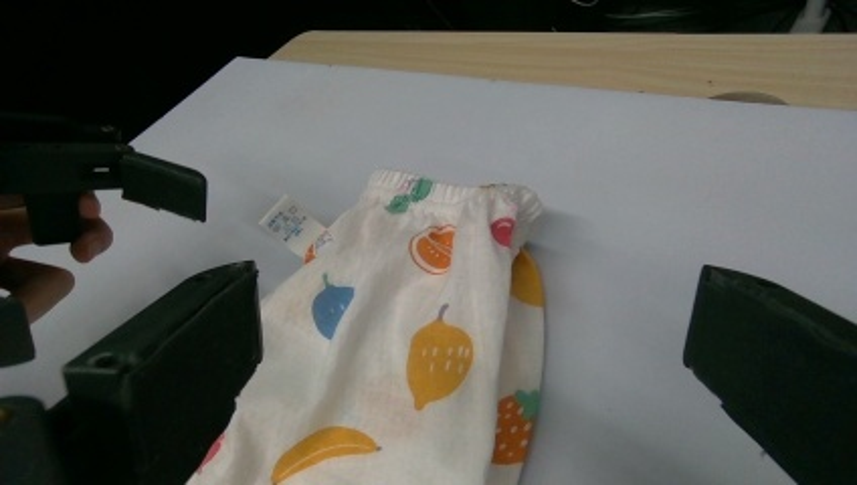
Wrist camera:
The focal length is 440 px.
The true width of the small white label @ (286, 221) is 0.7 inches.
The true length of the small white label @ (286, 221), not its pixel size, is 1.1 inches.
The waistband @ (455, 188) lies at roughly 8.4 inches from the camera.
